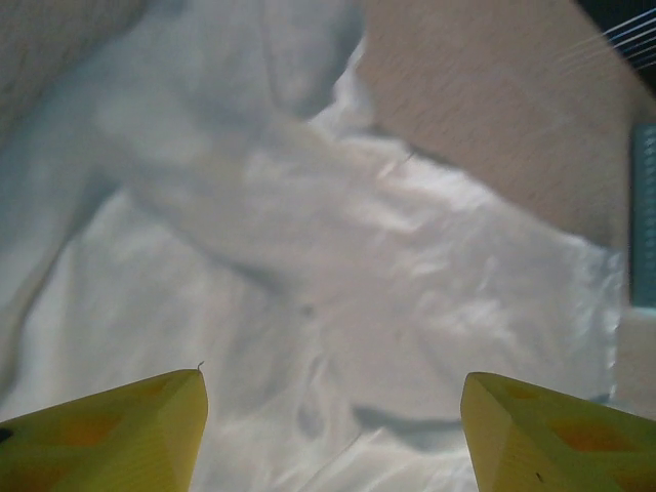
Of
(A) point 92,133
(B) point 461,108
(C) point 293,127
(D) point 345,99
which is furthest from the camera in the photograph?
(B) point 461,108

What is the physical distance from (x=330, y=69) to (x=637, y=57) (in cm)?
57.5

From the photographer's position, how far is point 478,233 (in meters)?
0.348

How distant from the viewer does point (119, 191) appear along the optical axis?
0.188 m

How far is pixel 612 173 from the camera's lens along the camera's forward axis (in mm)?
532

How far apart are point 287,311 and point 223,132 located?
10.7 cm

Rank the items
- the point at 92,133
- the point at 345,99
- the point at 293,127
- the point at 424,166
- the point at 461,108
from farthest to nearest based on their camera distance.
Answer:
the point at 461,108
the point at 424,166
the point at 345,99
the point at 293,127
the point at 92,133

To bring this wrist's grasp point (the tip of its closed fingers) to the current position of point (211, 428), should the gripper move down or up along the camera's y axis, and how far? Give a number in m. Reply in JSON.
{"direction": "down", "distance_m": 0.060}

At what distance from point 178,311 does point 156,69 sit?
0.404ft

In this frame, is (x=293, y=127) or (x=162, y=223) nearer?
(x=162, y=223)

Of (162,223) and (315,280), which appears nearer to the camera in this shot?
(162,223)

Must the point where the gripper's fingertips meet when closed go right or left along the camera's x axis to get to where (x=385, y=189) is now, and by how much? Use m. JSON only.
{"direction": "right", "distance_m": 0.040}

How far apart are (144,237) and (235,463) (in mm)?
127

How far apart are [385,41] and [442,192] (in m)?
0.123

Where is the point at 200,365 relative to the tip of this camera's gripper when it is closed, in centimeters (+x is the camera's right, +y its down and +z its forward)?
(-6.6, 2.6, 10.7)

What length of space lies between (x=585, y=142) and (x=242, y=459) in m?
0.519

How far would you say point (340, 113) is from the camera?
0.879 feet

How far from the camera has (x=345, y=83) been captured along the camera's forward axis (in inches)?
10.74

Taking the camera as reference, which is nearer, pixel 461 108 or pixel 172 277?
pixel 172 277

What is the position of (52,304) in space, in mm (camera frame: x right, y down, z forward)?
(-118, 26, 170)

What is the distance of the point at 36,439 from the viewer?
6.2 cm

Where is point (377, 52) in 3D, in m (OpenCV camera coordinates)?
(0.037, -0.142, 0.292)

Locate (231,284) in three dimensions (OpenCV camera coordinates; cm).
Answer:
(-5.2, 2.1, 21.6)

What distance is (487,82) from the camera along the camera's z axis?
1.221 feet

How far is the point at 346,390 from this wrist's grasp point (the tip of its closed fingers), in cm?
17.1

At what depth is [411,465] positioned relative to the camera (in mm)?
280

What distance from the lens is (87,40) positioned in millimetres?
184
